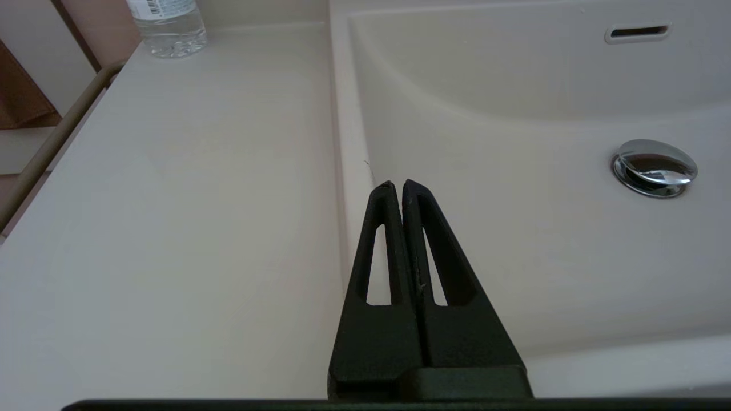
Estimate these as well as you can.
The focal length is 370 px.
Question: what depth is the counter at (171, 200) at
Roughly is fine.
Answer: About 27 cm

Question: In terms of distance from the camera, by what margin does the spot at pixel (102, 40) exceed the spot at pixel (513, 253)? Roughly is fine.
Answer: About 16 cm

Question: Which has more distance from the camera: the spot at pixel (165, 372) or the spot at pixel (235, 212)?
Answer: The spot at pixel (235, 212)

